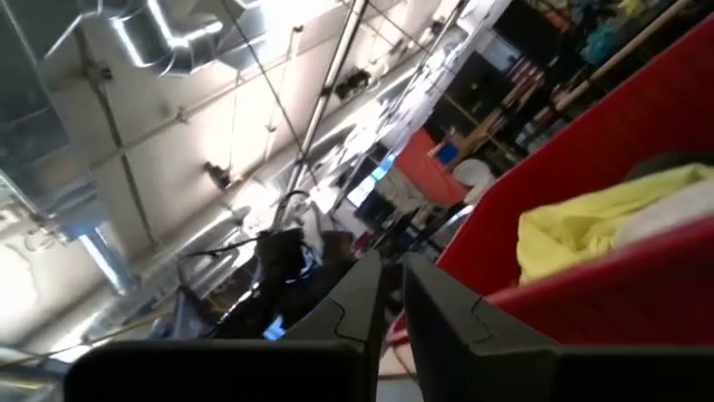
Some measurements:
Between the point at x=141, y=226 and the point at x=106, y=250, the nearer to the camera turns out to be the point at x=106, y=250.
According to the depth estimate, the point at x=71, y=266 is 3.27 m from the camera.
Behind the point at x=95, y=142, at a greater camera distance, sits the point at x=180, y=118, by 0.50 m.
